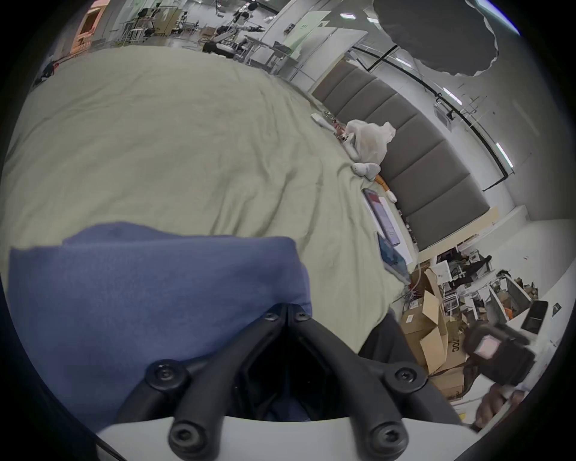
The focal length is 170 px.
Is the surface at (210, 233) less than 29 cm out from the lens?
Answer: Yes.
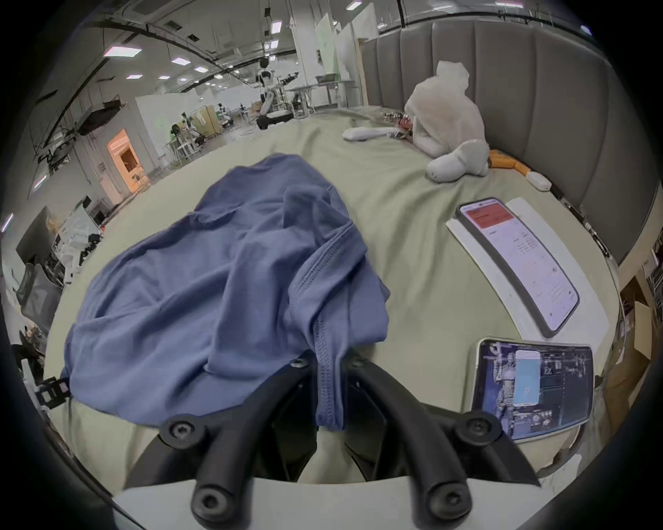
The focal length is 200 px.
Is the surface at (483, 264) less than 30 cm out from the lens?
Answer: Yes.
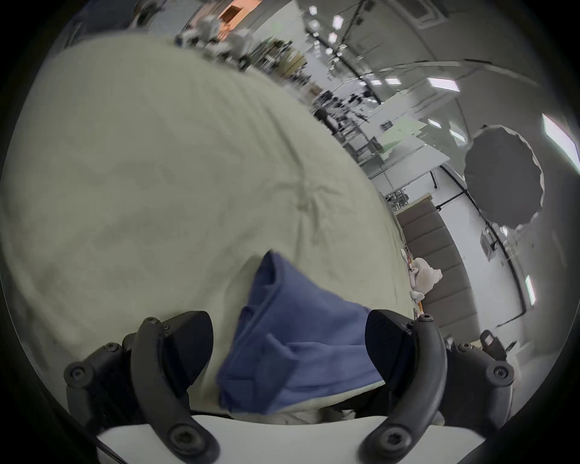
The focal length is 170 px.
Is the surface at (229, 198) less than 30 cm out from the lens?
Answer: Yes.
